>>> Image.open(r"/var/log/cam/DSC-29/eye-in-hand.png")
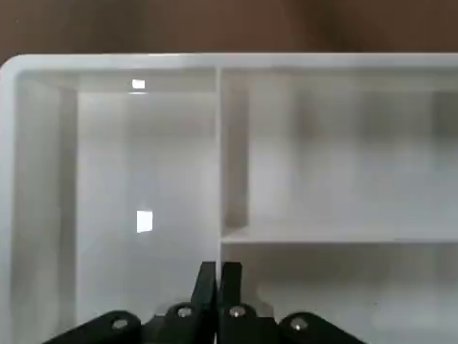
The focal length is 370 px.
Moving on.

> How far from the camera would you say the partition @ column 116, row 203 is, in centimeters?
18 cm
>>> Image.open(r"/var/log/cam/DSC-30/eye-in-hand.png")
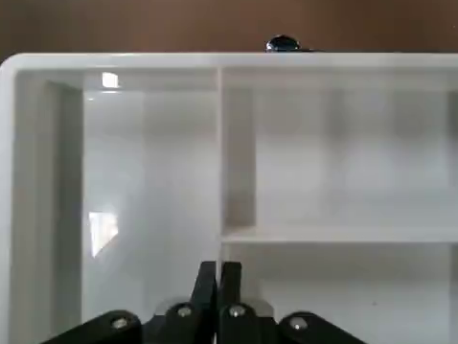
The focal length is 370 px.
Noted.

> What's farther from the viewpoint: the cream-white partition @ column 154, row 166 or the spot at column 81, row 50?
the spot at column 81, row 50
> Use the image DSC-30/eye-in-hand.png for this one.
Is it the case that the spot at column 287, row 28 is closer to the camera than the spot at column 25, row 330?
nope
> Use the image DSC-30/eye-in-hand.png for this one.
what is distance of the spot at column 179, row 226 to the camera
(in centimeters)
17 cm
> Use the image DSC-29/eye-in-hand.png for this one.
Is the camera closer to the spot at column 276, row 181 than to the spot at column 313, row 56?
nope
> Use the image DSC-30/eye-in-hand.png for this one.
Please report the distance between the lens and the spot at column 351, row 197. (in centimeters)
17 cm
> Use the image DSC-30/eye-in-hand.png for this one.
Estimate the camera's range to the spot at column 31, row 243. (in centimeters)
17 cm
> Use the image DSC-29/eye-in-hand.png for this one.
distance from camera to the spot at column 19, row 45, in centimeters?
36 cm
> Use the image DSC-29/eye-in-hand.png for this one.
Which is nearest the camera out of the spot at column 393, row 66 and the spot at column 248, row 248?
the spot at column 393, row 66
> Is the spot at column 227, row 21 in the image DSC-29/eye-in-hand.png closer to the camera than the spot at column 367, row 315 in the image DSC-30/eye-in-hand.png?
nope
